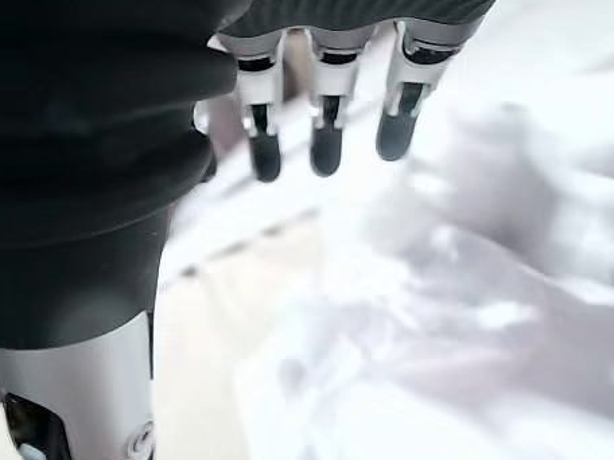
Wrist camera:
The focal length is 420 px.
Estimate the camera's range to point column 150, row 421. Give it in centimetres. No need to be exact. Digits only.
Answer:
8
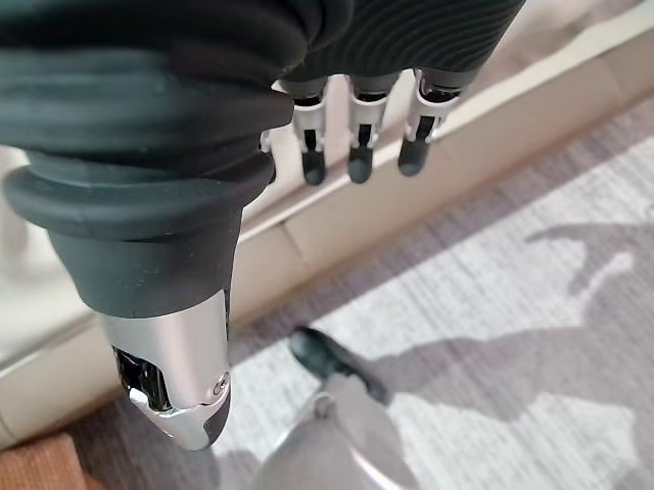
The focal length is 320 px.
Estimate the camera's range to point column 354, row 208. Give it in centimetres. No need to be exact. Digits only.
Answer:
42
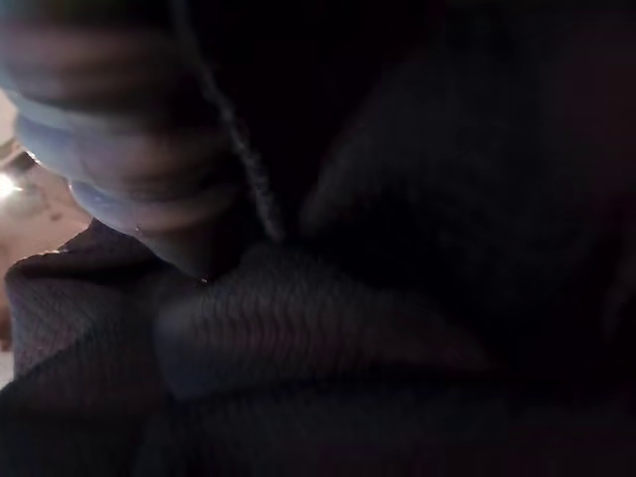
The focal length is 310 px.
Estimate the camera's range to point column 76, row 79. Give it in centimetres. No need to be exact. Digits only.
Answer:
5
